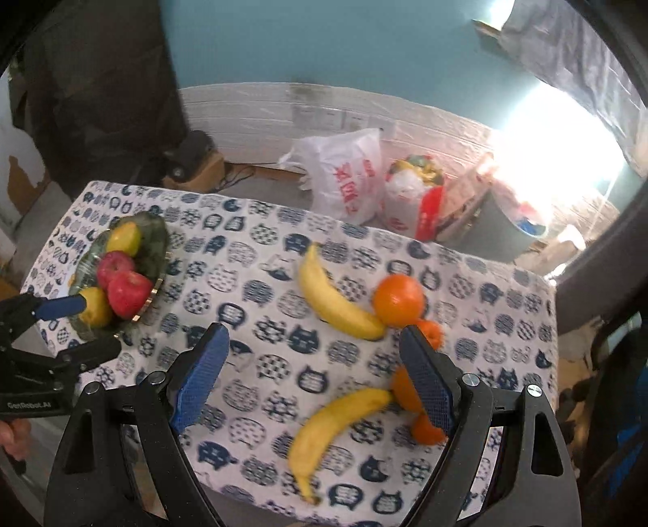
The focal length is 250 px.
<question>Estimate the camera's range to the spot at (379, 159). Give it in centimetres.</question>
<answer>75.1 cm</answer>
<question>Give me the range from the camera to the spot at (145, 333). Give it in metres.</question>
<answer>0.285 m</answer>
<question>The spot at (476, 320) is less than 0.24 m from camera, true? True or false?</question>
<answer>false</answer>
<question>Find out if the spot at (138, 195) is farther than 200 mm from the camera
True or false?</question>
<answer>true</answer>
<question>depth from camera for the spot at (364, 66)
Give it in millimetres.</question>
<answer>558 mm</answer>
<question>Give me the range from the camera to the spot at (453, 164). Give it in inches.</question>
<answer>28.9 in</answer>
